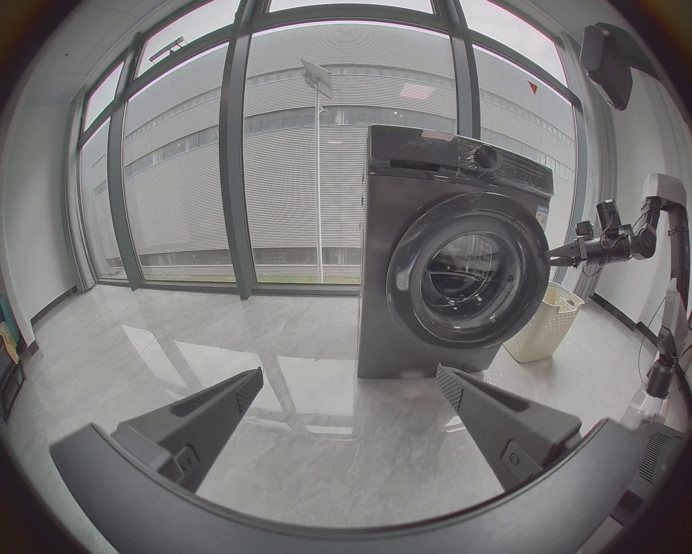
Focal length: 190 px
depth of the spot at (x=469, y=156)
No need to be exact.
Approximately 35 centimeters.
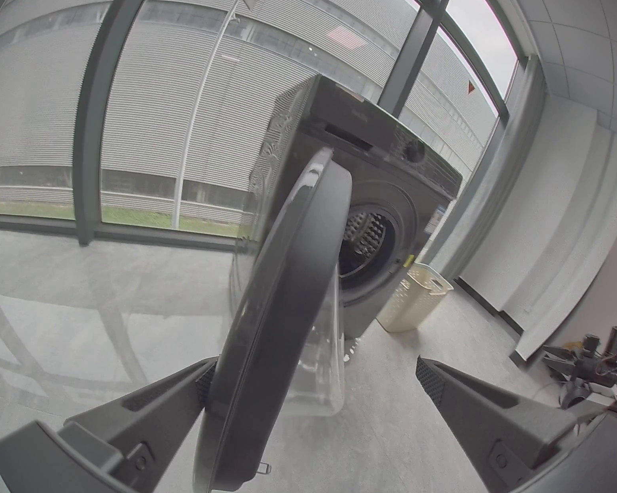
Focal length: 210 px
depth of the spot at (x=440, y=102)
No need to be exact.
Approximately 113 centimeters.
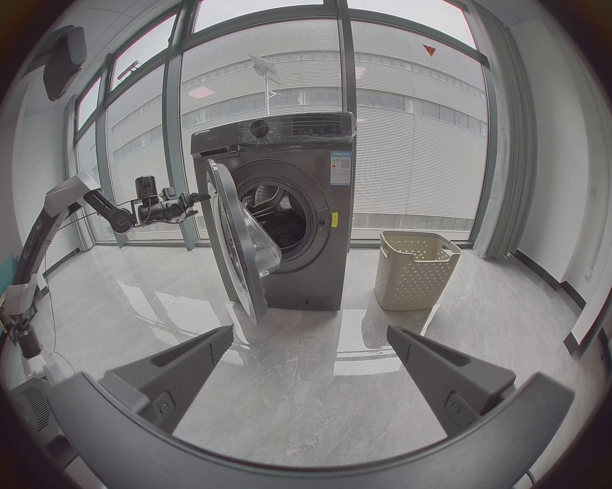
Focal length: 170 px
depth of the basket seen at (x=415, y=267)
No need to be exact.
Approximately 63 centimeters.
